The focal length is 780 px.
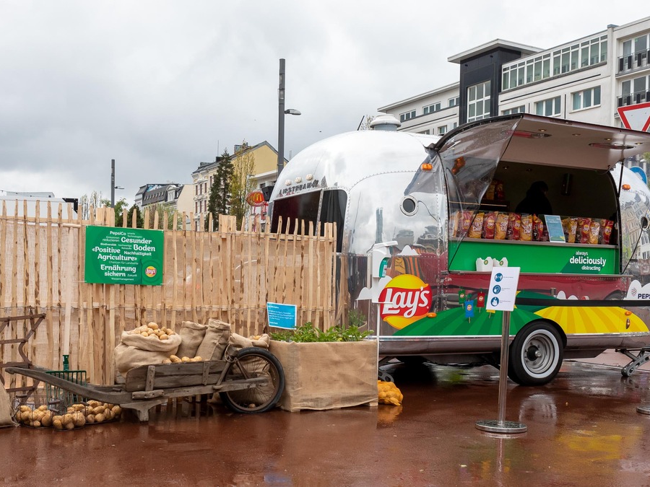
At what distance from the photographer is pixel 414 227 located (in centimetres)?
938

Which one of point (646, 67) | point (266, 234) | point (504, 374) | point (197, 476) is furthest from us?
point (646, 67)

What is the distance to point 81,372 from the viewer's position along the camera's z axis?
7943mm

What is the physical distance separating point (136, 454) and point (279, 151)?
13481mm

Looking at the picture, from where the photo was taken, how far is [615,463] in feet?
20.6

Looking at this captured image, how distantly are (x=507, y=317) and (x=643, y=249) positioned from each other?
15.2 feet

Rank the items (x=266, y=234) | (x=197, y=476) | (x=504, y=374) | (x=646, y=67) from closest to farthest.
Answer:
(x=197, y=476) < (x=504, y=374) < (x=266, y=234) < (x=646, y=67)

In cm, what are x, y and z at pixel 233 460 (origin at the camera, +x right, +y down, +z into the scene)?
(-71, 169, 601)

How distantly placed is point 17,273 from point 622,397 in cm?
743

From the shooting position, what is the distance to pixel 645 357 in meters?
11.5

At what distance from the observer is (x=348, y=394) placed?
8459 millimetres

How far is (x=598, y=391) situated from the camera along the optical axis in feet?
34.5

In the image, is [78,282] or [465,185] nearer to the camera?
[78,282]

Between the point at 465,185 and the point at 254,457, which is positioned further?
the point at 465,185

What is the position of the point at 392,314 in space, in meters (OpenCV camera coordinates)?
(0.79, 0.84, 9.20)

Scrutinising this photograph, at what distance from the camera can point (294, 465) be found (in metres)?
5.91

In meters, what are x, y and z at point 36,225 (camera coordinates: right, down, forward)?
(-2.98, -0.19, 7.90)

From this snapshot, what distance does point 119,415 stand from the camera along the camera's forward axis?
7472mm

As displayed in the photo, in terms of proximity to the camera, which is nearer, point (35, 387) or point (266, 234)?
point (35, 387)

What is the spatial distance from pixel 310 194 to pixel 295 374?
287cm

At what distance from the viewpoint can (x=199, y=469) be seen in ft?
18.7

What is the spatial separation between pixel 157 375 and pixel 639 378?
26.1 ft

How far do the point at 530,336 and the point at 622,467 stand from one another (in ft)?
14.0
